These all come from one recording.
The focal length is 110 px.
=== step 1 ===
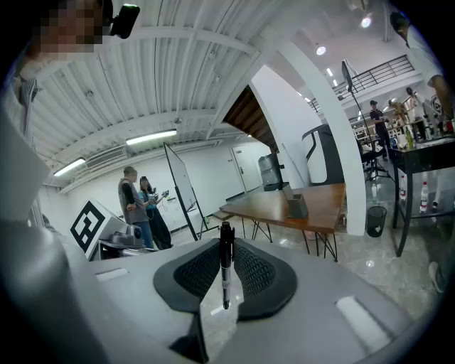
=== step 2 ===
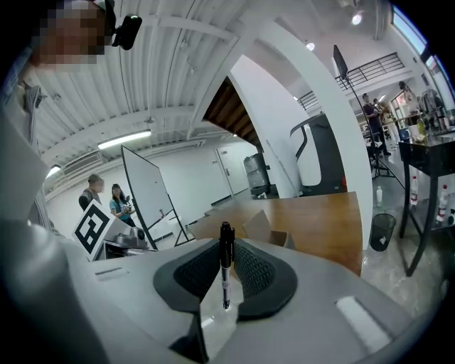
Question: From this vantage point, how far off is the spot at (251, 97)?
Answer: The depth is 133.7 centimeters.

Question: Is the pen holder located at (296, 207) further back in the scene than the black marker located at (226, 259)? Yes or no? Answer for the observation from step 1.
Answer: Yes.

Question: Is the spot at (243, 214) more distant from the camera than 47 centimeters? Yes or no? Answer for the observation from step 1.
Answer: Yes.

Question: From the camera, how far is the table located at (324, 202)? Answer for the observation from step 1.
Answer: Looks like 47.5 centimeters.

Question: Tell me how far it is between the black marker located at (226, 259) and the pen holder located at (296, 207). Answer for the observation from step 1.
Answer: The distance is about 47.4 centimeters.

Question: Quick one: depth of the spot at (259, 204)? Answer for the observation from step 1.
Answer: The camera is 89.8 centimeters from the spot at (259, 204).

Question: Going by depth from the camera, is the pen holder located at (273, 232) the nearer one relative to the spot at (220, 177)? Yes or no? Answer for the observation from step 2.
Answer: Yes.

